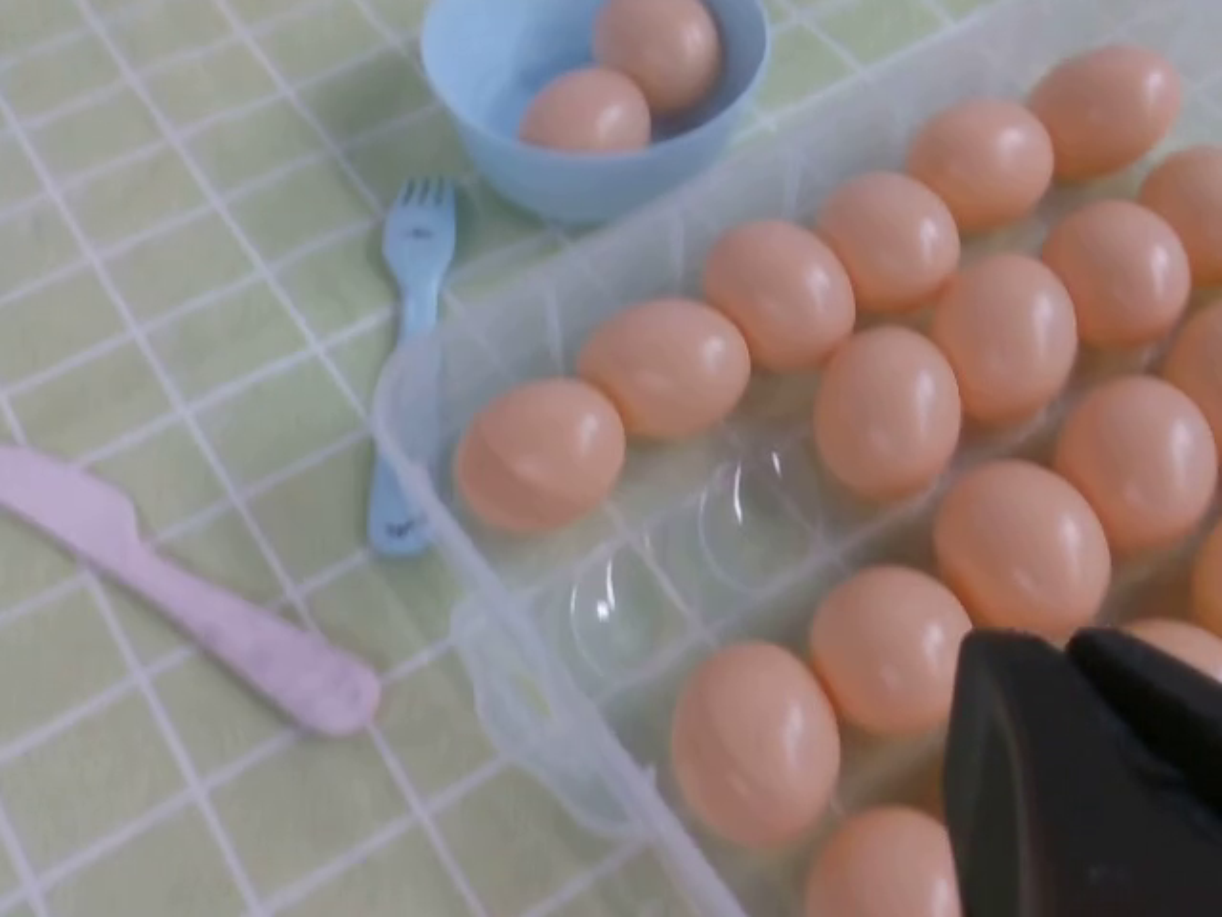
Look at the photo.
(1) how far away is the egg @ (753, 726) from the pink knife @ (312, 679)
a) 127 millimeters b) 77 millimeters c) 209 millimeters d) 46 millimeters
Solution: a
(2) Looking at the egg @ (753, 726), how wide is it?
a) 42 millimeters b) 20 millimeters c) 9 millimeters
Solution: a
